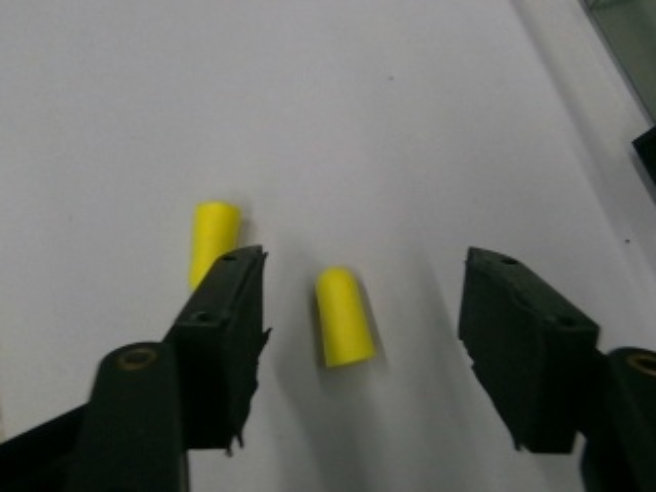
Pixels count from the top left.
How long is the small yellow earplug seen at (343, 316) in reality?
It's 0.025 meters long.
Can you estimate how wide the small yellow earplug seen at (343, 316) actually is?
0.012 meters or so.
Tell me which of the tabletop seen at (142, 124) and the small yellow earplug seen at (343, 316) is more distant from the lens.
That would be the tabletop.
